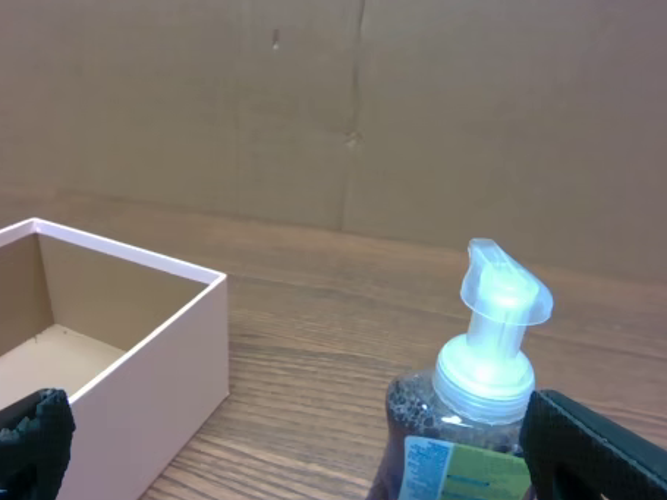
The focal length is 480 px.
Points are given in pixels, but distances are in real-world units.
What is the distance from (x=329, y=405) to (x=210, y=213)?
1.304 feet

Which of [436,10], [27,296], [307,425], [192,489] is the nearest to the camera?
[192,489]

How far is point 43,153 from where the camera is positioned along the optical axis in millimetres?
685

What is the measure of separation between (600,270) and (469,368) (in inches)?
18.76

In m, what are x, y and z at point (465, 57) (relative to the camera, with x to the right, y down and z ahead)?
(0.144, -0.212, 0.536)

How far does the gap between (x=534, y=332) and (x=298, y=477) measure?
0.942 feet

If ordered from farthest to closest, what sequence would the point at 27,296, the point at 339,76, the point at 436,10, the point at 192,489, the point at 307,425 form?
the point at 339,76 > the point at 436,10 > the point at 27,296 > the point at 307,425 > the point at 192,489

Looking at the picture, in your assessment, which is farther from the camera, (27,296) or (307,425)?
(27,296)

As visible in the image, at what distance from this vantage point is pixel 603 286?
0.576 metres

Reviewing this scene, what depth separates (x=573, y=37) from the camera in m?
0.510

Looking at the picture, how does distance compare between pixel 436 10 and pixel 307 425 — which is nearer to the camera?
pixel 307 425

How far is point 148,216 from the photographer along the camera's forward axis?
2.123 feet

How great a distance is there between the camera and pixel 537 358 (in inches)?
17.36

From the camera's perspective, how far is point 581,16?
19.74 inches

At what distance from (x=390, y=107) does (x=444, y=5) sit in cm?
12.0

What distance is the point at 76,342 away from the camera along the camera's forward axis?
390 millimetres

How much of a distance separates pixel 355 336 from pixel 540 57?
1.172 feet

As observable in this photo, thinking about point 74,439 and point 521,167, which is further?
point 521,167

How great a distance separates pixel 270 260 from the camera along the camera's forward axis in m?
0.562

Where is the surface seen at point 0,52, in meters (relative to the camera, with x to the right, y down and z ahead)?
(-0.472, -0.281, 0.625)

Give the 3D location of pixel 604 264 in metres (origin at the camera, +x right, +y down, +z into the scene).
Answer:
(0.327, 0.017, 0.605)

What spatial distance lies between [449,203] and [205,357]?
15.66 inches

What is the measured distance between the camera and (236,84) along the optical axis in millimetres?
591
